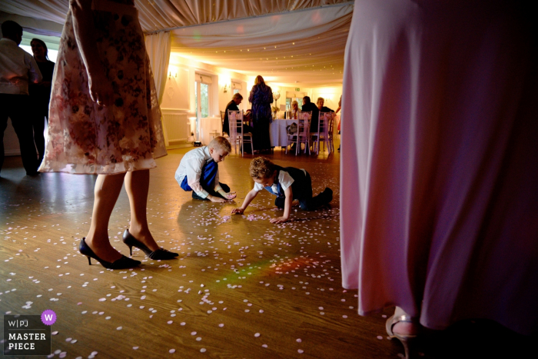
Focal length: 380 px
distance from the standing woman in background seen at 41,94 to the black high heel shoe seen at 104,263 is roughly 11 feet
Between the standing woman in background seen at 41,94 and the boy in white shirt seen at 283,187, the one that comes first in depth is the boy in white shirt.
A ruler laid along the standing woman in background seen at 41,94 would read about 5 feet.
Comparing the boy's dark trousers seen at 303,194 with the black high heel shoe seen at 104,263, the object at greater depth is the boy's dark trousers.
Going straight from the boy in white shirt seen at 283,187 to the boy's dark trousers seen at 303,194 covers 1 foot.
